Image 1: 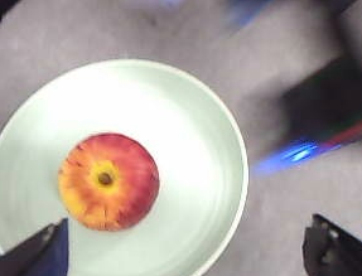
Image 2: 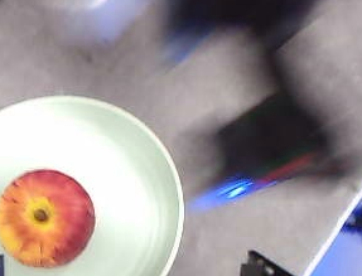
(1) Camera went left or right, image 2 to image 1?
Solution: left
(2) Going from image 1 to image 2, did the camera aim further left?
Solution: no
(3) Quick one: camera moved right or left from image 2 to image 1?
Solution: left
